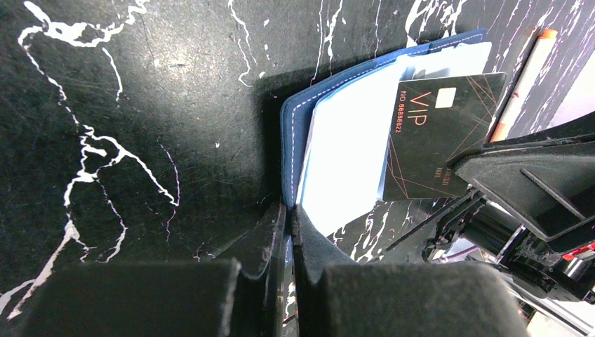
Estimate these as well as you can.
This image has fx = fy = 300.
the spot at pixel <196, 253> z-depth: 13.0 centimetres.
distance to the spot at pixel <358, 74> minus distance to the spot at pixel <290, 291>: -6.6 centimetres.
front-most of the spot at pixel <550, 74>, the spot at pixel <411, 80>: The spot at pixel <411, 80>.
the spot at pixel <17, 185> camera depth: 7.6 centimetres.
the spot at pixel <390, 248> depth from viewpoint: 30.7 centimetres.
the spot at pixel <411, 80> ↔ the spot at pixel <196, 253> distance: 13.0 centimetres.
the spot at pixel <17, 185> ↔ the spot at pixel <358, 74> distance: 12.2 centimetres.
